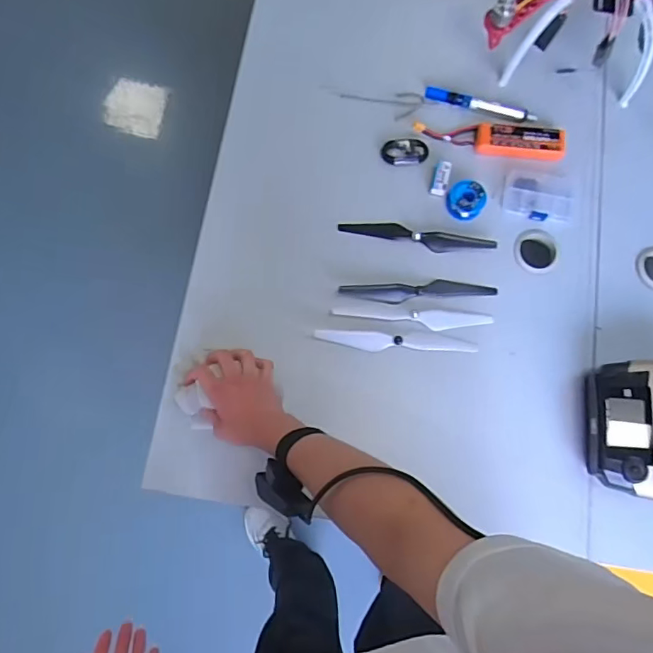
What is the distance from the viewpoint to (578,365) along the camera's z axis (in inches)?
29.08

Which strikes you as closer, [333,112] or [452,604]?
[452,604]

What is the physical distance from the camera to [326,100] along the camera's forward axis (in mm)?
828

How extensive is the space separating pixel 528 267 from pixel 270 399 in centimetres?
43.2

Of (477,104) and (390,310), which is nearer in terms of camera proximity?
(390,310)

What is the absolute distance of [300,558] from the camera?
3.687ft

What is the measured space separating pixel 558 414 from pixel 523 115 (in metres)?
0.46

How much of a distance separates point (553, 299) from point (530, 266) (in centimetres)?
6.0

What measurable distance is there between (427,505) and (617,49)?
78.7 centimetres

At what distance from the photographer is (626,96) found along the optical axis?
821mm

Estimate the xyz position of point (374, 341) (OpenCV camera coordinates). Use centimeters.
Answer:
(6.8, 2.1, 72.8)

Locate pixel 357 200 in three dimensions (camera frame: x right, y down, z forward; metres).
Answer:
(0.048, -0.196, 0.796)

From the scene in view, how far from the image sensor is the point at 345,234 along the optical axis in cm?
79.4

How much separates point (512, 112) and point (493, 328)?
34.6 cm

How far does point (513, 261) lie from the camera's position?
77.3 centimetres

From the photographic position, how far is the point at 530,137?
791 mm

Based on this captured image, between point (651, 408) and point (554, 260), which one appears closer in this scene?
point (651, 408)

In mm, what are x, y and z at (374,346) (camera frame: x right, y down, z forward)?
(68, 29, 728)

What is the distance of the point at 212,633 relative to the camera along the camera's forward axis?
1.72 meters

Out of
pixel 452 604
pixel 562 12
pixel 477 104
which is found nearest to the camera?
pixel 452 604

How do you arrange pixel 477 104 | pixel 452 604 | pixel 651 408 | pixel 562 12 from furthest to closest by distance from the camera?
1. pixel 477 104
2. pixel 562 12
3. pixel 651 408
4. pixel 452 604

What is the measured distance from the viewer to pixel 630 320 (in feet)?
2.42

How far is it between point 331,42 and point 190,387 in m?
0.73
